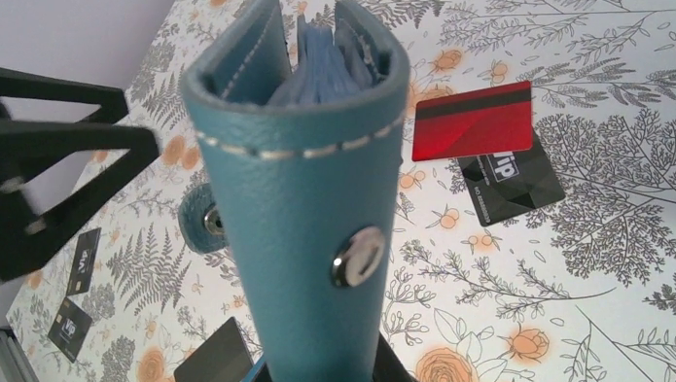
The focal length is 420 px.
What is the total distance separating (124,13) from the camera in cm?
64.0

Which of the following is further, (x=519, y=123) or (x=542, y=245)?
(x=519, y=123)

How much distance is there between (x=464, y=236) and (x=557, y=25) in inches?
6.55

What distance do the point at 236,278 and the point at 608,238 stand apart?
290mm

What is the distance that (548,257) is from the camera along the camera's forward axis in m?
0.252

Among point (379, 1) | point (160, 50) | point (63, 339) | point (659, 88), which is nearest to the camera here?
point (659, 88)

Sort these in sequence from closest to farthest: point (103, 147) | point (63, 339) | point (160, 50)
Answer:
point (103, 147) → point (63, 339) → point (160, 50)

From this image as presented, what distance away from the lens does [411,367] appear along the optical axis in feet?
0.887

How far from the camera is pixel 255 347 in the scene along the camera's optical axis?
342mm

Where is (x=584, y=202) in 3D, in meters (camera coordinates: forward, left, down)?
(0.253, -0.148, 0.007)

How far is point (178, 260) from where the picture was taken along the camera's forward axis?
43.2cm

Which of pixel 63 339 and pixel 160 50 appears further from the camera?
pixel 160 50

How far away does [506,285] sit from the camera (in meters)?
0.259

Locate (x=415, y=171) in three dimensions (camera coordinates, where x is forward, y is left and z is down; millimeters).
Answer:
(322, -59, -15)

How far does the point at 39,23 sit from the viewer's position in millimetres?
562

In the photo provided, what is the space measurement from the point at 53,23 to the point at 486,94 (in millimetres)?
595

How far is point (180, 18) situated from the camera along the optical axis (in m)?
0.627

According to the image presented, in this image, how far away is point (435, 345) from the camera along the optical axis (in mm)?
268

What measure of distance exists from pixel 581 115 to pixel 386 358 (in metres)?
0.259

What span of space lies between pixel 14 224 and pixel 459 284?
0.243m

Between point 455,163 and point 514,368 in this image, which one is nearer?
point 514,368

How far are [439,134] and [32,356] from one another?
0.573 m

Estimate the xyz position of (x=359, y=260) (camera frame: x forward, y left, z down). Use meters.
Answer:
(0.046, -0.002, 0.008)
